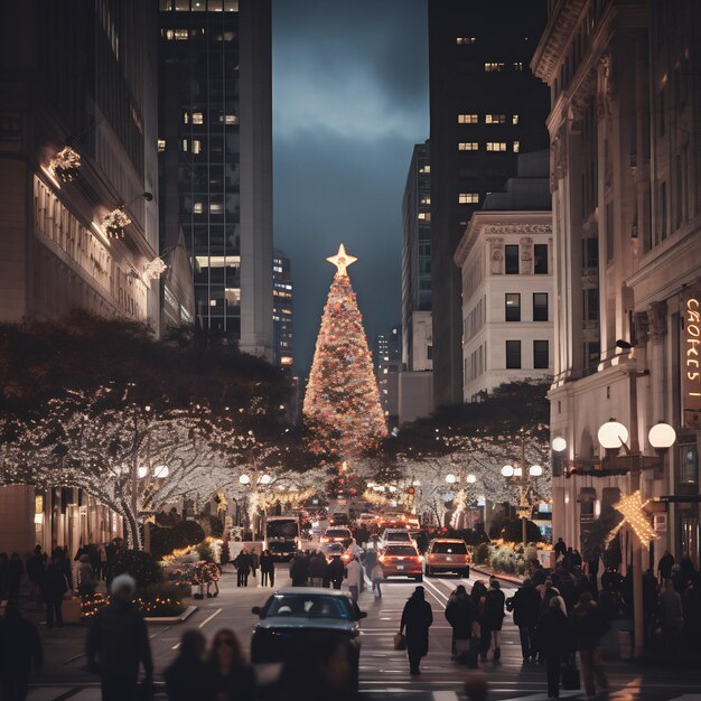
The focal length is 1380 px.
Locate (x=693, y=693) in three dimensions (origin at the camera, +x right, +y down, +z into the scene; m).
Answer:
(5.69, 5.69, 22.95)

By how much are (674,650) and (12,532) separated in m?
36.7

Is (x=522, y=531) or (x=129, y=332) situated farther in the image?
(x=522, y=531)

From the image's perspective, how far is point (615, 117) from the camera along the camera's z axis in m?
58.2

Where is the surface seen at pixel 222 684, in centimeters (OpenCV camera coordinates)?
(-101, 264, 1092)

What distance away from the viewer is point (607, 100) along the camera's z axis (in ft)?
197

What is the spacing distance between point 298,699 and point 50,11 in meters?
62.3

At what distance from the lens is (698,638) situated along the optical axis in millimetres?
28844

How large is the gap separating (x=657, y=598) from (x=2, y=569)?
23.1 metres

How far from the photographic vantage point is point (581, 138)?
2771 inches

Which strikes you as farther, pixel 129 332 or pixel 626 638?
pixel 129 332

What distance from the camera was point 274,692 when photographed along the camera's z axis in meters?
9.38

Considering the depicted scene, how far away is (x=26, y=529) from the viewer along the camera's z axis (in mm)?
58531

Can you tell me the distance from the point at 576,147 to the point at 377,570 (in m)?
31.6

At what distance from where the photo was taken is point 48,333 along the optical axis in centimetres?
4734

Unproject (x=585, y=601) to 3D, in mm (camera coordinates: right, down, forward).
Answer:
(3999, 4285, 23594)

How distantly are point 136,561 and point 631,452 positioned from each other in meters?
17.4

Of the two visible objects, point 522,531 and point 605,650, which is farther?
point 522,531

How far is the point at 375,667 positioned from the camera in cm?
2705

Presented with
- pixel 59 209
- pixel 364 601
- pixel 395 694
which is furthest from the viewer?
pixel 59 209

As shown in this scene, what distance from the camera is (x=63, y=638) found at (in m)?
33.6

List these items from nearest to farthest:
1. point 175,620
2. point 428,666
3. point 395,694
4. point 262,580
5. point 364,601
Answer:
point 395,694
point 428,666
point 175,620
point 364,601
point 262,580

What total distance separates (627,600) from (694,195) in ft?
48.4
